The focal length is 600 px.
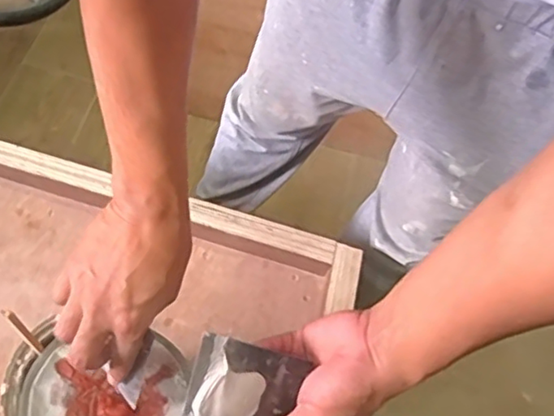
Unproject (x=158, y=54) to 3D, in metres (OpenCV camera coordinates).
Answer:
(-0.082, -0.105, 0.400)

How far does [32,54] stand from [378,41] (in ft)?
3.366

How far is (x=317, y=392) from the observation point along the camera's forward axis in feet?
1.586

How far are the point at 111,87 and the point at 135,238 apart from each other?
115 millimetres

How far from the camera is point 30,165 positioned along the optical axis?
0.791 metres

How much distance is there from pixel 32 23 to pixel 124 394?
115.6 cm

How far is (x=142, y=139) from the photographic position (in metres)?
0.422

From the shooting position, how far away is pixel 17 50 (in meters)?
1.345

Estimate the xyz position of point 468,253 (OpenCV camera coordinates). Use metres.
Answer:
(0.114, 0.027, 0.408)

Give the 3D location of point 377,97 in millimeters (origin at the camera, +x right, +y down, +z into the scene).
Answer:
(102, -120, 679)

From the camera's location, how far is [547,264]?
14.37 inches

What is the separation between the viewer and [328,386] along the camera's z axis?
48.0 centimetres

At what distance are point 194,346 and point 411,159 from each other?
1.146 feet

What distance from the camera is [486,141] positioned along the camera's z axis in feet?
2.058

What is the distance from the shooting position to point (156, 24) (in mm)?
390

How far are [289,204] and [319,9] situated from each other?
69.0 cm

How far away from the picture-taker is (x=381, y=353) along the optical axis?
1.553 feet
